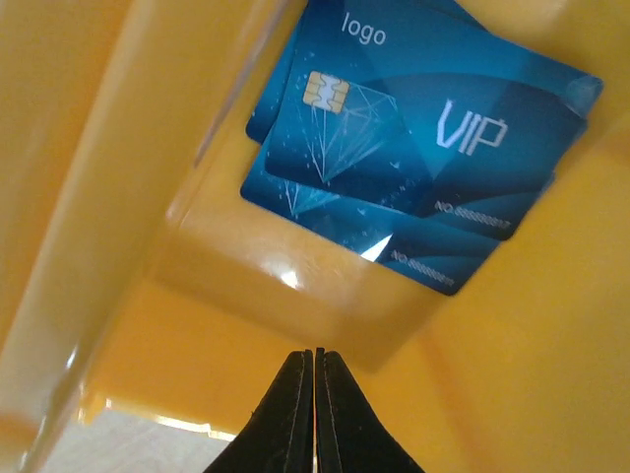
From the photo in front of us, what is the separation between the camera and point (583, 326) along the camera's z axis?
0.10 m

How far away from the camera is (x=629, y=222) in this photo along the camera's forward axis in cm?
9.8

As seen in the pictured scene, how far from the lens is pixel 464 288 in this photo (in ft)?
0.46

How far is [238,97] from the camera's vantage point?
107mm

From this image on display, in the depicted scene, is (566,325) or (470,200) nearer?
(566,325)

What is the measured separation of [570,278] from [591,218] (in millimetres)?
18

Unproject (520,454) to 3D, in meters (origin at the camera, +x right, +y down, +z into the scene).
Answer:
(0.053, 0.056, 0.098)

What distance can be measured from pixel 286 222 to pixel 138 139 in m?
0.05

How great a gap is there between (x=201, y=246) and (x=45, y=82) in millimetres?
61

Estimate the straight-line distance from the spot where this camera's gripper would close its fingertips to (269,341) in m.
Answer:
0.05

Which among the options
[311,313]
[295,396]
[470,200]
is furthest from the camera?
[311,313]

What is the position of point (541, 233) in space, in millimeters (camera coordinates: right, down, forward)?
(72, 0, 120)

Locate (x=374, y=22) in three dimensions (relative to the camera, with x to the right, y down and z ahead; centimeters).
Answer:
(1.6, -5.3, 9.7)

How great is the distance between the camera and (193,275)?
133 millimetres

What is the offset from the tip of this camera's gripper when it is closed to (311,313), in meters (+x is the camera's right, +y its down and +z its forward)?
(-0.001, -0.004, 0.049)

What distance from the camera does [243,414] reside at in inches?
4.60

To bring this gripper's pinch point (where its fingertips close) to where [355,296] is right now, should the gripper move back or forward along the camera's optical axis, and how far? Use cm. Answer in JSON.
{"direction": "forward", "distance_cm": 4.6}

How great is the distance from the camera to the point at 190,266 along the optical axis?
0.431 feet

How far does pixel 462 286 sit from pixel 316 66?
9.0 centimetres

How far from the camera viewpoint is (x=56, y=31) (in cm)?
9.0

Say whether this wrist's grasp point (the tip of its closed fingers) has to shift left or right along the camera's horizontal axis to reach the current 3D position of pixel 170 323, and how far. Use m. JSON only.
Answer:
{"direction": "left", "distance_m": 0.047}

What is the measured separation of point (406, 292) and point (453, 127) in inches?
2.38

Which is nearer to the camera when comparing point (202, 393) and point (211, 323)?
point (202, 393)

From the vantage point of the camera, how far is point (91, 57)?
0.09 metres

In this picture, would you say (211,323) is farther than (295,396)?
Yes

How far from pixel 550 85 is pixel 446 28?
3.5cm

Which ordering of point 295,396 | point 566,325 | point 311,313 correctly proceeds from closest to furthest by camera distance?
point 295,396
point 566,325
point 311,313
